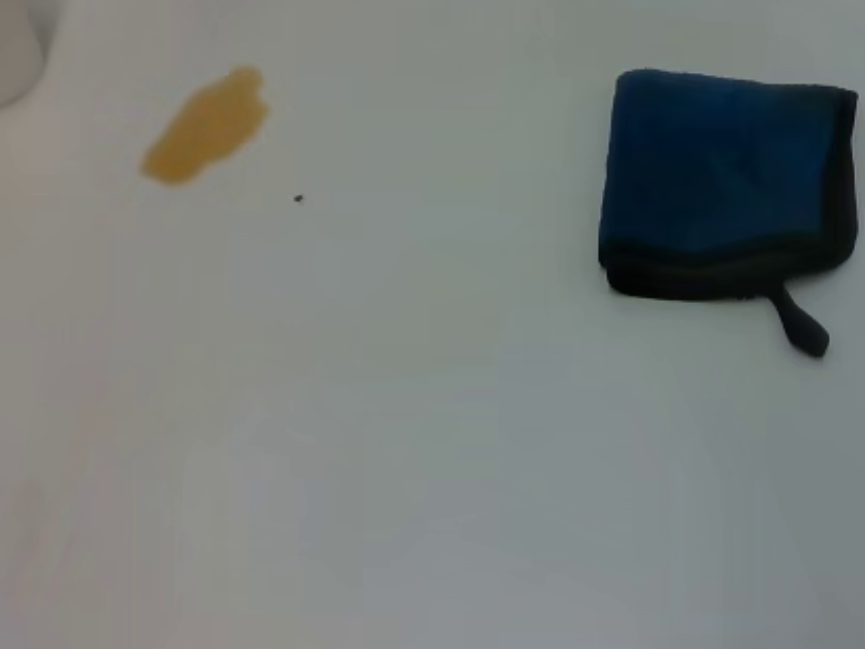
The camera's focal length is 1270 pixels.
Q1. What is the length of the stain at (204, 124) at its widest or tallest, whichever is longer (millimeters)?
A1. approximately 73 millimeters

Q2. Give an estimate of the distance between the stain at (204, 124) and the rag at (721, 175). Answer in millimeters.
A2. approximately 256 millimeters

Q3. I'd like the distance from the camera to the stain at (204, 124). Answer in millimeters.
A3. approximately 630 millimeters

